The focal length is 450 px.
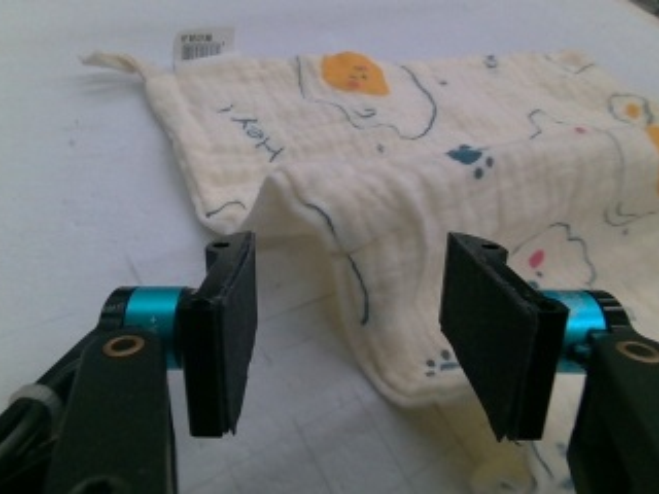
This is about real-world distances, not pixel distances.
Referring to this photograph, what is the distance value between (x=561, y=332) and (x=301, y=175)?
2.52 inches

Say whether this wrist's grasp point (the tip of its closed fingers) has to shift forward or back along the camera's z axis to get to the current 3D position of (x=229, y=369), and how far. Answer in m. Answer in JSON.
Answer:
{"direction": "back", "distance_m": 0.040}

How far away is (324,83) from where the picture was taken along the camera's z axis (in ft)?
0.709

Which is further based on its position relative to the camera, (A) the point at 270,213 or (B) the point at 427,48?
(B) the point at 427,48

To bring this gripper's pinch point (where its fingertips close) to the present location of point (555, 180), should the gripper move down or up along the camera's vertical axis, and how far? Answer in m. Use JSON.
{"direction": "up", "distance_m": 0.029}

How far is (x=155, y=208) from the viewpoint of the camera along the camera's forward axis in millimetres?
153

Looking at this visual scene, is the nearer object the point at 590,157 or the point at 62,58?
the point at 590,157

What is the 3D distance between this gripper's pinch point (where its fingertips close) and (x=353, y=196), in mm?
22

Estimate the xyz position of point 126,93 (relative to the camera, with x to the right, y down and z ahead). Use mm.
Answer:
(-87, -66, 186)

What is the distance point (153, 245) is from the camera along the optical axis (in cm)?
14.3

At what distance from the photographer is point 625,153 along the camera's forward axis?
0.160 metres

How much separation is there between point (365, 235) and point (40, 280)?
0.097 metres

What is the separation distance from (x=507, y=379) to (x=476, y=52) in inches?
10.44

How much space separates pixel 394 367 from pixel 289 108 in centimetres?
12.9

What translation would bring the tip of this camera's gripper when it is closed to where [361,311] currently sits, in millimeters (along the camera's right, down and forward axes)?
(4, 9, -1)

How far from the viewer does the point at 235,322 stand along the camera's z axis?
0.078 meters

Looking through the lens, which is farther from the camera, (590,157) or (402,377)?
(590,157)

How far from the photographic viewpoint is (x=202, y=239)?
5.85 inches

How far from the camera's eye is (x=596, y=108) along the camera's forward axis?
273 mm

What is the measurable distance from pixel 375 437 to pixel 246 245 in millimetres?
68

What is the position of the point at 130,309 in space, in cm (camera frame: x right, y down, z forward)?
(-3.4, 1.1, 7.5)

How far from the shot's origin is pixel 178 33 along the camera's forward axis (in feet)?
0.721

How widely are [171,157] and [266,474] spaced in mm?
118

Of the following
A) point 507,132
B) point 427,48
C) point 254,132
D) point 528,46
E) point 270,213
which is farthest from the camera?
point 528,46

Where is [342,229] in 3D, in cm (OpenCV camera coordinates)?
(0.3, -0.4, 10.1)

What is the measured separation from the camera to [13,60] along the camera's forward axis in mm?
183

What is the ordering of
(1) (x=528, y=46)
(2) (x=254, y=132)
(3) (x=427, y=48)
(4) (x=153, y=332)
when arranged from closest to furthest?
1. (4) (x=153, y=332)
2. (2) (x=254, y=132)
3. (3) (x=427, y=48)
4. (1) (x=528, y=46)
